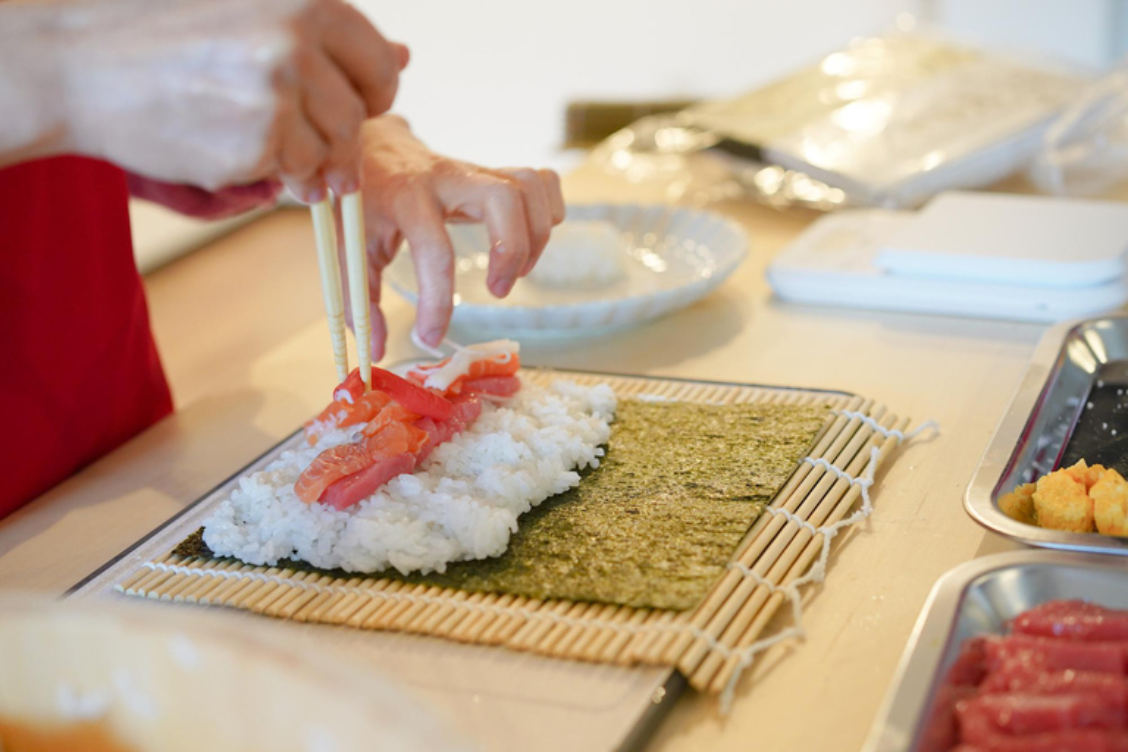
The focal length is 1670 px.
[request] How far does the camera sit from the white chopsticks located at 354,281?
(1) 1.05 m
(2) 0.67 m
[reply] 2
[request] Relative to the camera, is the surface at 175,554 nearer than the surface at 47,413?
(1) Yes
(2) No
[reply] 1
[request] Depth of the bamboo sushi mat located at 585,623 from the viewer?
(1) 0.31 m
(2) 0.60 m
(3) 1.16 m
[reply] 2
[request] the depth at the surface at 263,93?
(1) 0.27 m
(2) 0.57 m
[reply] 2
